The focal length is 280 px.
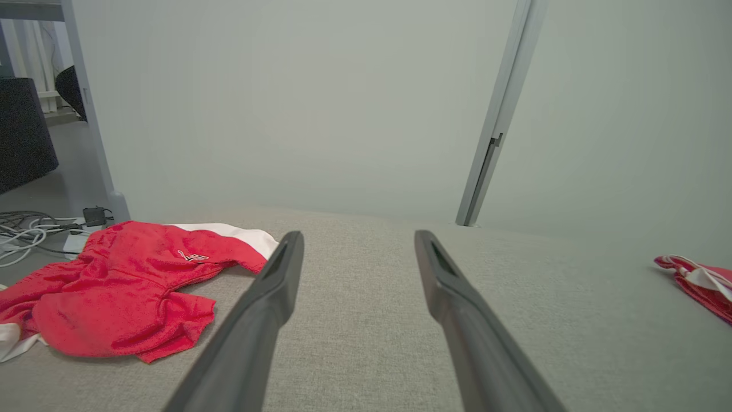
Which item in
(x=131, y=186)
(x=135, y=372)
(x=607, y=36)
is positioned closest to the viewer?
(x=135, y=372)

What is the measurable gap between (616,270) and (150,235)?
62.0 centimetres

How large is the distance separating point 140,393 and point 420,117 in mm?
679

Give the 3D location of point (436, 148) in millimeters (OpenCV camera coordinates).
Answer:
(176, -176, 715)

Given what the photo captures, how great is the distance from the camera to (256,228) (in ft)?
1.344

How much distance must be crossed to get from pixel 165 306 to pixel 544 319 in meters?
0.370

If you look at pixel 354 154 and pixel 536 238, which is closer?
pixel 536 238

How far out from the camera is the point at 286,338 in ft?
0.791

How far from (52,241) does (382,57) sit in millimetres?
1213

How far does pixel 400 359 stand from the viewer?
234 mm

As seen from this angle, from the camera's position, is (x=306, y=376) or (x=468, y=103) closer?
(x=306, y=376)

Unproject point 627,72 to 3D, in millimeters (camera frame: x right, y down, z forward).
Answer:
(623, -348, 640)

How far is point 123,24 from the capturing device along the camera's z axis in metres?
0.576

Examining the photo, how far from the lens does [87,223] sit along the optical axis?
992 millimetres

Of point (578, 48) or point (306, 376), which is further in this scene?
point (578, 48)

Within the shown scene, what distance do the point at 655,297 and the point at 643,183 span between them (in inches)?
23.61

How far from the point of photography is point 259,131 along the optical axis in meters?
0.687

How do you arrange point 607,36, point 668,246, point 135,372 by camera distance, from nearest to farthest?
point 135,372 → point 607,36 → point 668,246

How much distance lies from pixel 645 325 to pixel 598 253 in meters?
0.192

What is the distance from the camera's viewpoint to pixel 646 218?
0.805 metres

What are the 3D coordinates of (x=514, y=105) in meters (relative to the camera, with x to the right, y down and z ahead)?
(0.363, -0.277, 0.681)

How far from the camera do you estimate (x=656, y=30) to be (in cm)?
59.8

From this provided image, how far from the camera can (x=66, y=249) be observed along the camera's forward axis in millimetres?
872
